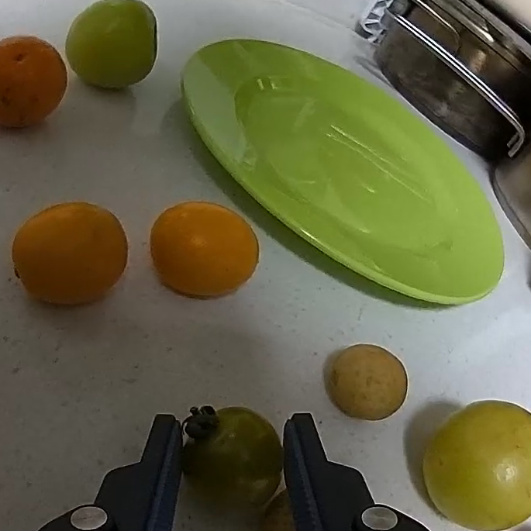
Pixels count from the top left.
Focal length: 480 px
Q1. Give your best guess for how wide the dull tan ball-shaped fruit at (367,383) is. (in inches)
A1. 1.3

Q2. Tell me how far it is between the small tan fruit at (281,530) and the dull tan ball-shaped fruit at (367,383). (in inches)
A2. 2.5

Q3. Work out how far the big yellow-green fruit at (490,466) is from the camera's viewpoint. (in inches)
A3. 5.6

